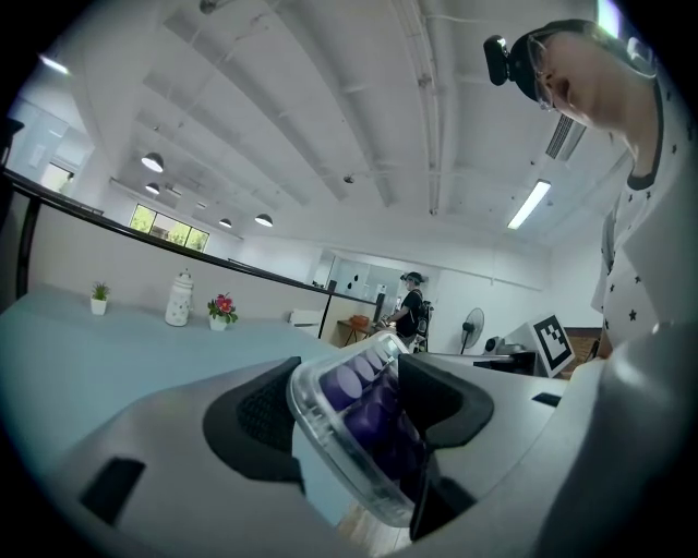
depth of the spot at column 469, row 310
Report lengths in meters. 2.88
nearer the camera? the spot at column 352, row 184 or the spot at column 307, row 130 spot at column 307, row 130
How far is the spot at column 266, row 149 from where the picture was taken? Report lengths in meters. 2.94
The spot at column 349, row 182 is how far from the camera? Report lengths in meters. 2.57
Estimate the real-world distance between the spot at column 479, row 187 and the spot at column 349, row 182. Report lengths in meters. 2.37
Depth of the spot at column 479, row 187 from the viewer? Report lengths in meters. 2.33
